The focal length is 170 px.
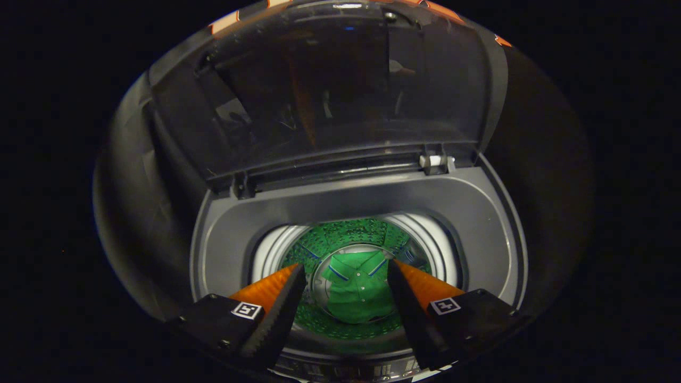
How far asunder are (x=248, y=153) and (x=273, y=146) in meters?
0.045

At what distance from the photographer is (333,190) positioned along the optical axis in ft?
0.602

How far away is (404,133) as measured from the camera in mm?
206

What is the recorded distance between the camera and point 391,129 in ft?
0.667

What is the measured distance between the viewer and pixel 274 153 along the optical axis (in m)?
0.222

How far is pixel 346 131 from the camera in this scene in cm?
20.5

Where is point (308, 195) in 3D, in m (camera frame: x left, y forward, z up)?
(0.041, 0.186, -0.002)

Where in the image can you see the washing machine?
(356, 197)

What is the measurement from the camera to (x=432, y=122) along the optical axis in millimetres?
192

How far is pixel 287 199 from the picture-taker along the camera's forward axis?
190 millimetres

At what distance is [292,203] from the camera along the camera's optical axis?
19.4 cm

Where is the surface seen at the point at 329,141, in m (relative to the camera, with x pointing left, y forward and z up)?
(0.021, 0.214, 0.079)

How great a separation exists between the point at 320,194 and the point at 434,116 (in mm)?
190
